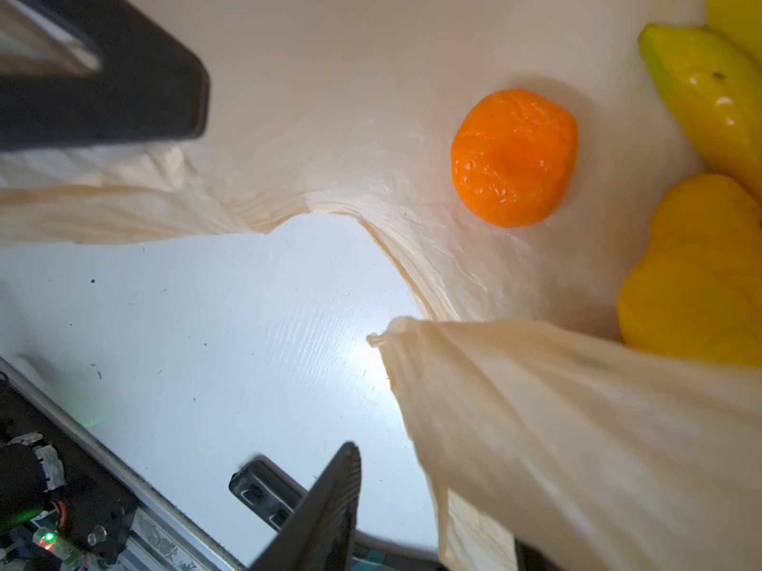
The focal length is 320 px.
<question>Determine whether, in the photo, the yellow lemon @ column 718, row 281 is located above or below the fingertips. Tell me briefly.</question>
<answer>In the photo, the yellow lemon @ column 718, row 281 is above the fingertips.</answer>
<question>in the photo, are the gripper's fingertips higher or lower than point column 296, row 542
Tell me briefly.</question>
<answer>In the photo, the gripper's fingertips appear higher than point column 296, row 542.</answer>
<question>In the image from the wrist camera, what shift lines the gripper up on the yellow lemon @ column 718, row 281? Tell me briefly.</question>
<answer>10.1 centimetres right and 3.7 centimetres up, roughly.</answer>
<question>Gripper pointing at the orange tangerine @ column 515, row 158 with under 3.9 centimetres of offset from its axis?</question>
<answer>no</answer>
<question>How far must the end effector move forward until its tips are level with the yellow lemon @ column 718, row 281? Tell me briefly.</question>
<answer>Looks like 3.8 centimetres.</answer>
